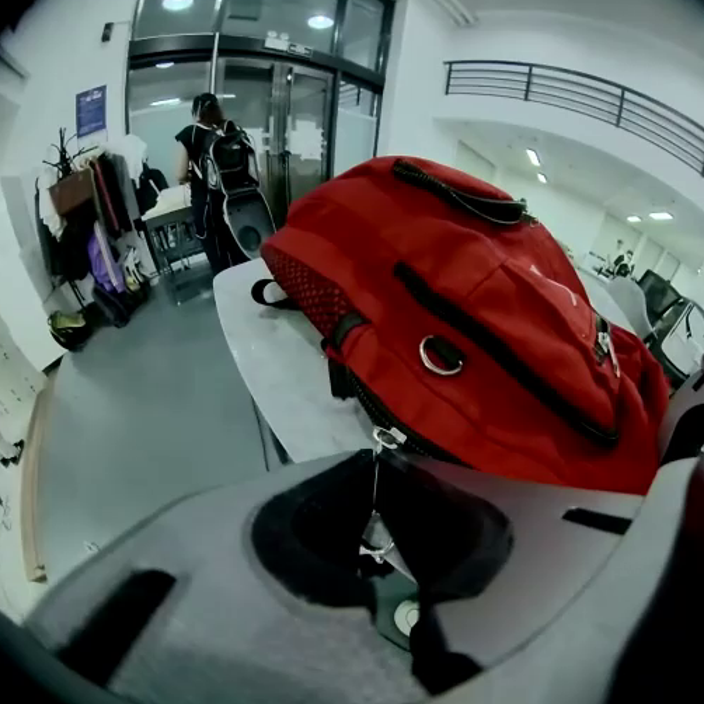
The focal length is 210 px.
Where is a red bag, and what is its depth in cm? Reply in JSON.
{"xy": [512, 314], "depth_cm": 11.8}
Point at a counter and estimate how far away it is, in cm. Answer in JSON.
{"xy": [281, 390], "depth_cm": 14.1}
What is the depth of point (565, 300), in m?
0.12
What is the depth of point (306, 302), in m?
0.16
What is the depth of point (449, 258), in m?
0.12
